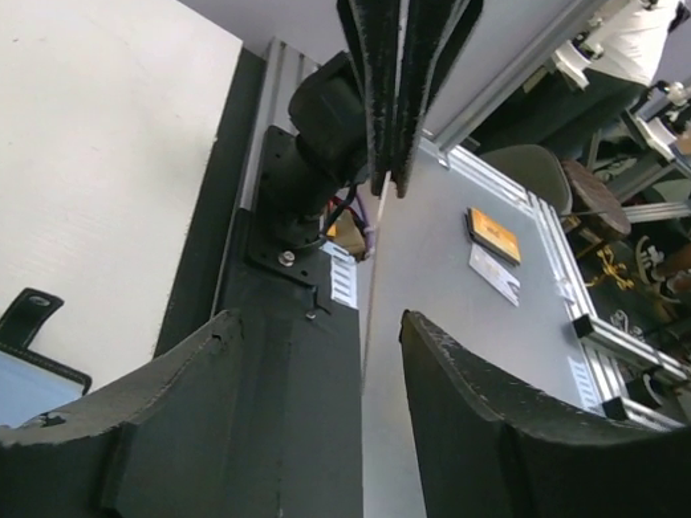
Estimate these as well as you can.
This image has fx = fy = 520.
The surface at [556, 410] vs the surface at [671, 338], which is nearer the lens?
a: the surface at [556, 410]
b: the surface at [671, 338]
a
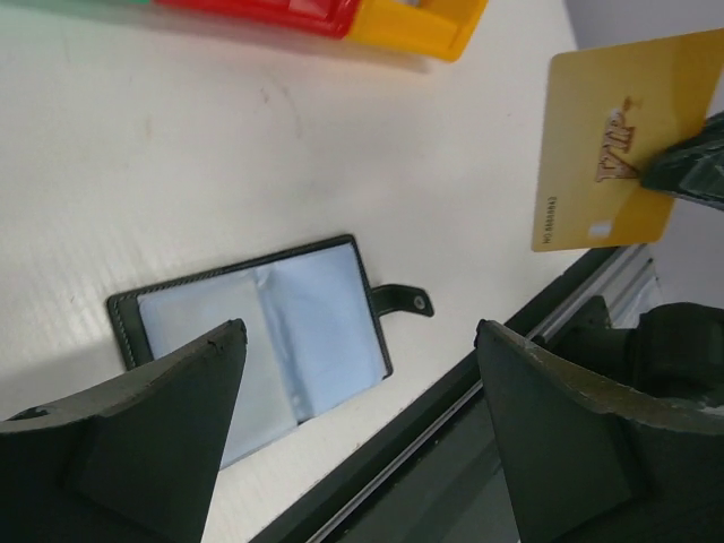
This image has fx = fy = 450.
The surface at [125, 68] vs the surface at [438, 156], which is nearer the lens?
a: the surface at [125, 68]
b: the surface at [438, 156]
a
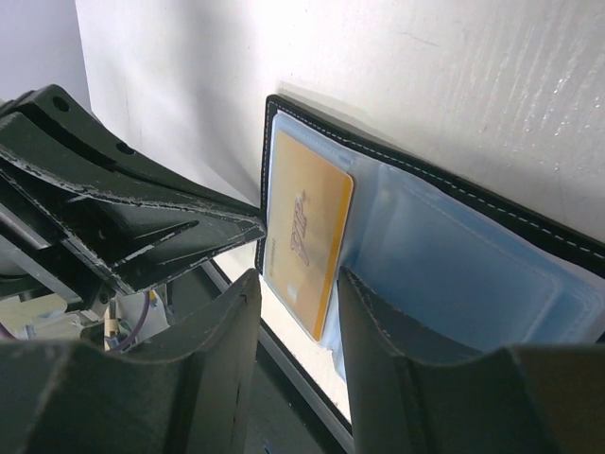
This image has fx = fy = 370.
The surface at [386, 67] vs the surface at [85, 37], which is nearer the lens?
a: the surface at [386, 67]
b: the surface at [85, 37]
a
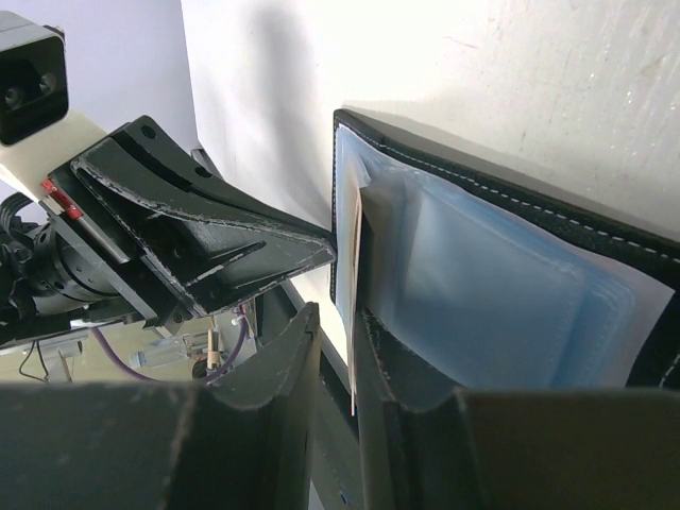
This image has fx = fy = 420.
The surface at [13, 248] vs the surface at [150, 115], which is nearer the lens?
a: the surface at [13, 248]
b: the surface at [150, 115]
a
